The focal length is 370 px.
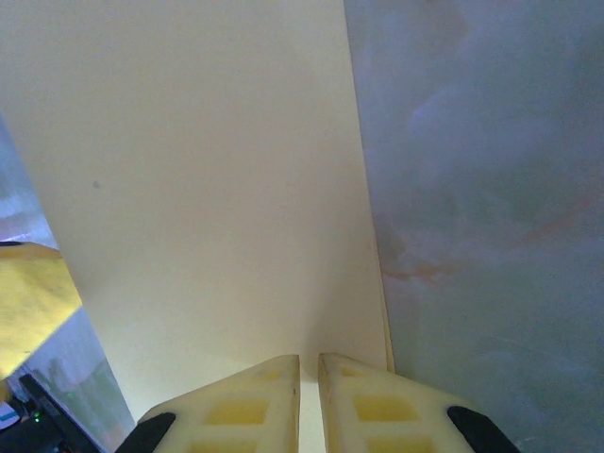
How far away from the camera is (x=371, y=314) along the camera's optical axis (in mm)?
77

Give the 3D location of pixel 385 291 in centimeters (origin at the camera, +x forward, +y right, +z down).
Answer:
(7.3, 1.6, 1.3)

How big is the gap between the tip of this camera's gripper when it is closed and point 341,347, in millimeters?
13

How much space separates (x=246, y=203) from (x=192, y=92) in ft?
0.095

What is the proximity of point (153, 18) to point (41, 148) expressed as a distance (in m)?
0.110

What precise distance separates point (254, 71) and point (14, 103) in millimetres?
148

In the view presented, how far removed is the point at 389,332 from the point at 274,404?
2.7cm

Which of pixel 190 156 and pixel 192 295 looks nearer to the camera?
pixel 190 156

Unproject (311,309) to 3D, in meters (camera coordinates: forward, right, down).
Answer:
(0.087, 0.002, 0.019)

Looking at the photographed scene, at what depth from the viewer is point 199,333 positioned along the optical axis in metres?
0.124

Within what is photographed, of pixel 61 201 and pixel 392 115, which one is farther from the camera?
pixel 61 201

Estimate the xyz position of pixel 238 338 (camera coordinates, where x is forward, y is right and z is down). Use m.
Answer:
(0.110, -0.020, 0.033)

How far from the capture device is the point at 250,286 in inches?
3.84

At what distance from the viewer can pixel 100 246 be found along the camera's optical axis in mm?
157

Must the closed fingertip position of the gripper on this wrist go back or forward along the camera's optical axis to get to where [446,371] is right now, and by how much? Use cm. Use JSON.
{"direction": "back", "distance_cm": 2.2}

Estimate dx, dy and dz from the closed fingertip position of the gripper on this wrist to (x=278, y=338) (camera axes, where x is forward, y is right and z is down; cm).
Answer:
(0.5, -0.9, -0.7)

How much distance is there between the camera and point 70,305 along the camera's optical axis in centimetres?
13.7

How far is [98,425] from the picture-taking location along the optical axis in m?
0.295

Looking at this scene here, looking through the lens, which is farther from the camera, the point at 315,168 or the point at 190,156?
the point at 190,156

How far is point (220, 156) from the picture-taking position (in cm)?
8.8

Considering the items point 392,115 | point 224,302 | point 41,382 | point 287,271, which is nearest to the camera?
point 392,115

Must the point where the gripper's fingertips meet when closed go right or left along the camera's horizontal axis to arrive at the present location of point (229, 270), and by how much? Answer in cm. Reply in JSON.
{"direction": "left", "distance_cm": 2.2}

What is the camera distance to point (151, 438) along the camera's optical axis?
2.26 inches

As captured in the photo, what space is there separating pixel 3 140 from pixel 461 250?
0.767 feet

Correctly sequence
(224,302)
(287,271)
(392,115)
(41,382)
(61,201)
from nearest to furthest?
1. (392,115)
2. (287,271)
3. (224,302)
4. (61,201)
5. (41,382)

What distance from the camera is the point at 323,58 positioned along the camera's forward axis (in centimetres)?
6.4
